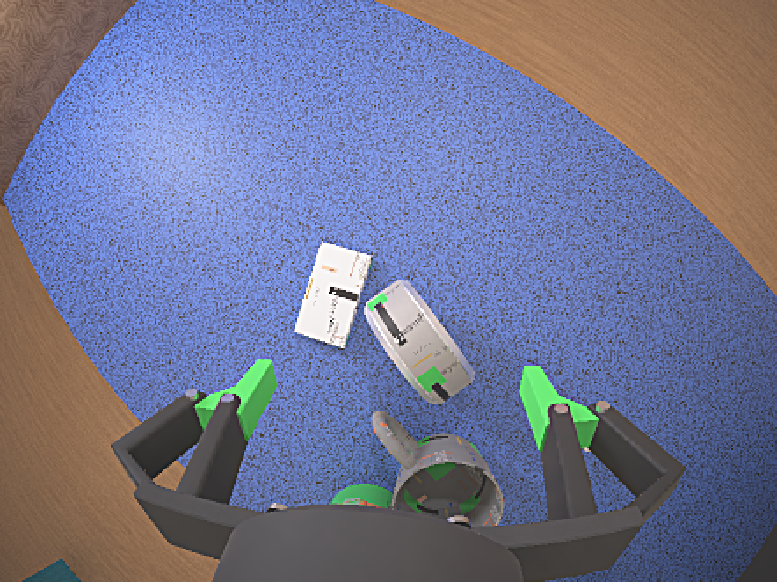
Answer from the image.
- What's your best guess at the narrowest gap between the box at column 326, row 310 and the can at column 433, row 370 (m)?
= 0.020
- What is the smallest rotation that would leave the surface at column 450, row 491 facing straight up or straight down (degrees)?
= 0
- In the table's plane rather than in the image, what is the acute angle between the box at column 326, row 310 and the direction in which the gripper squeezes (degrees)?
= 74
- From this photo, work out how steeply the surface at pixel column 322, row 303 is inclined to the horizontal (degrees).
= 0
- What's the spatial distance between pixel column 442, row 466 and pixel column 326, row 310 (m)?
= 0.157
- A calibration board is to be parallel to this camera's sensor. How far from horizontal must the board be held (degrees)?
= 7
